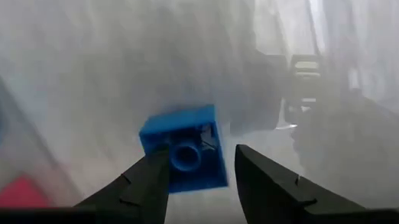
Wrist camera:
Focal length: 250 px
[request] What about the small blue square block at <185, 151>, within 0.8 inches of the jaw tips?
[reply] yep
